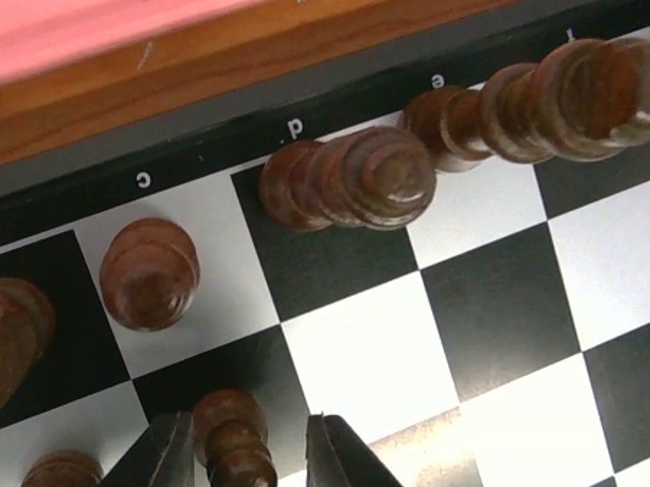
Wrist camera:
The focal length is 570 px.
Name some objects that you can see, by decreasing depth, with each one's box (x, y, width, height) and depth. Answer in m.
1. brown wooden chess pawn: [401, 63, 152, 110], 0.098 m
2. brown wooden chess pawn: [99, 218, 101, 113], 0.069 m
3. brown wooden chess pawn: [259, 127, 176, 105], 0.065 m

